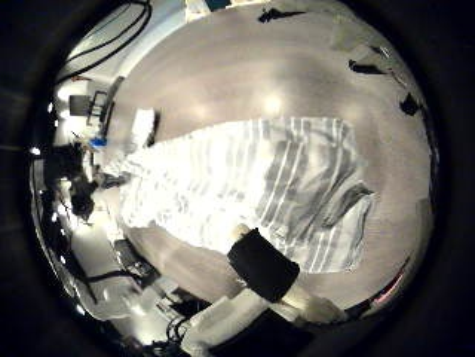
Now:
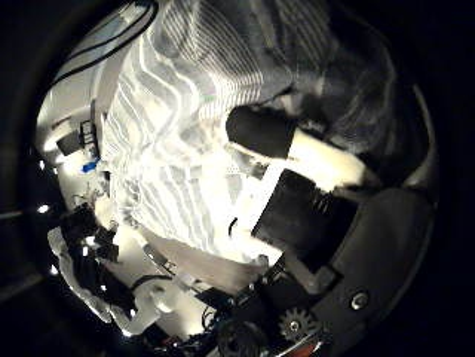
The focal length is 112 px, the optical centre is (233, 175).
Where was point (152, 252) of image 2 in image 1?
[124, 249]
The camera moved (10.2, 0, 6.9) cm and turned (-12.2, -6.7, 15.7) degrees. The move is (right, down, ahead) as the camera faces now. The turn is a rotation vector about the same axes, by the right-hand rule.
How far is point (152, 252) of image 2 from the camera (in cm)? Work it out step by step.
In image 1: (124, 249)
Lens distortion: too large to triangulate
Depth by eye ≈ 120.0 cm
